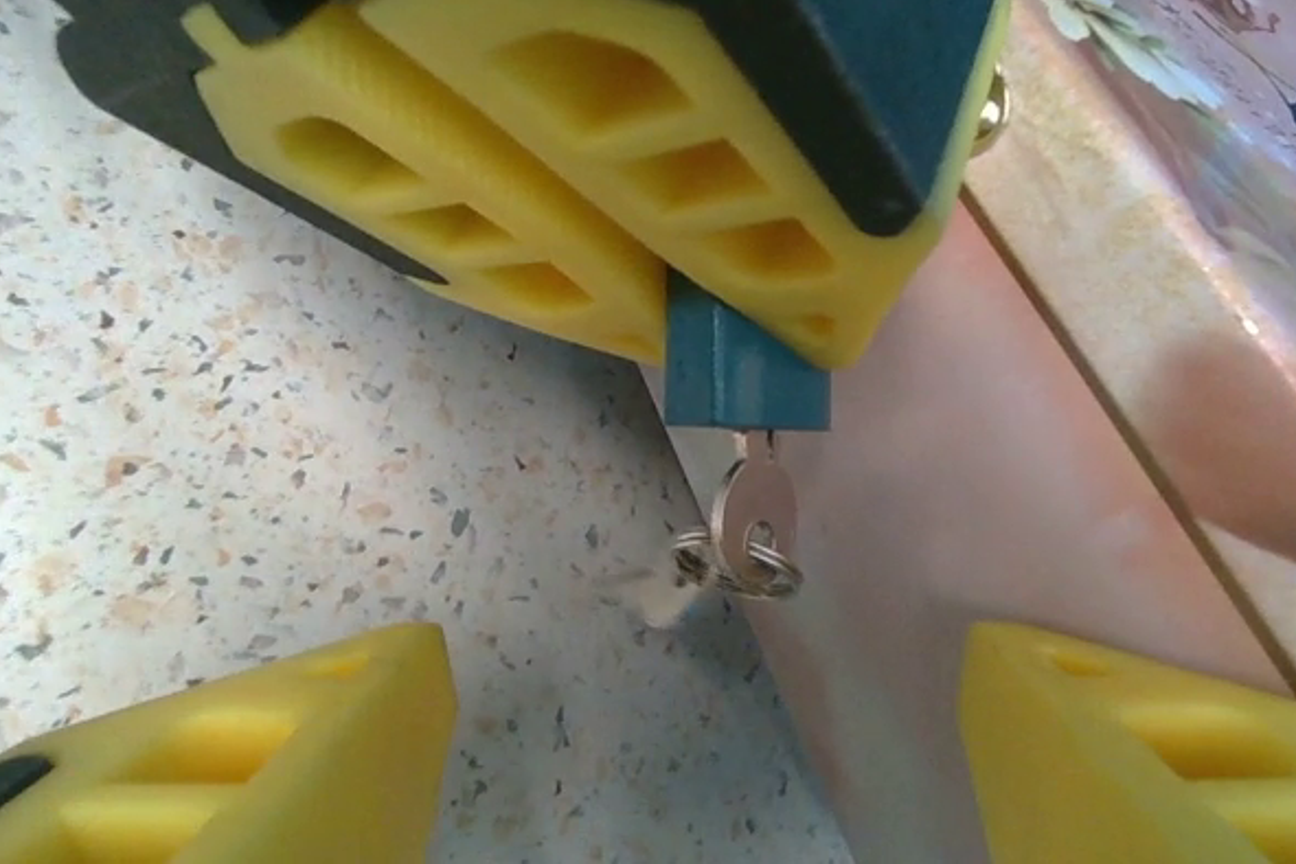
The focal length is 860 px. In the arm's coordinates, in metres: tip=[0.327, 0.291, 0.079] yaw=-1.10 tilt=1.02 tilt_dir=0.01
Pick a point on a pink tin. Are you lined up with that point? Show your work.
Pink tin: at (1128, 273)
Where the gripper would land if lowered vertically: (469, 685)
Offset right in the picture ≈ 0.017 m
Offset up in the picture ≈ 0.034 m
Picture right, in the arm's axes = (cos(yaw), sin(yaw)) = (cos(-1.10), sin(-1.10)) = (0.454, -0.891)
Picture up, in the arm's axes = (-sin(yaw), cos(yaw)) = (0.891, 0.454)
Move = offset right · picture right + offset up · picture up = 0.017 · (0.454, -0.891) + 0.034 · (0.891, 0.454) = (0.038, 0.000) m
Goal = tip + move = (0.327, 0.291) + (0.038, 0.000) = (0.365, 0.291) m
Length of the move = √(0.038² + 0.000²) = 0.038 m
Lined up (within 0.02 m)? 0.038 ≥ 0.02, so no
